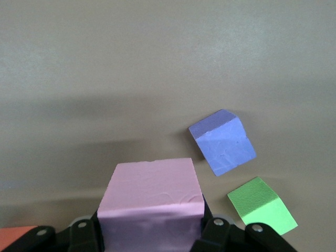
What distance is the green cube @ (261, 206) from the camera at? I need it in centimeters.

27 centimeters.

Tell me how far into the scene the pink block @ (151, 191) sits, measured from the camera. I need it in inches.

5 inches.

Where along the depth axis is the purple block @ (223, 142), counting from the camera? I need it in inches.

10 inches.

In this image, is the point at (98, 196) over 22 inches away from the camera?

No.

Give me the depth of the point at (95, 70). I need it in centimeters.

27 centimeters.

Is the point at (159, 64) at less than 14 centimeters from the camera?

No.

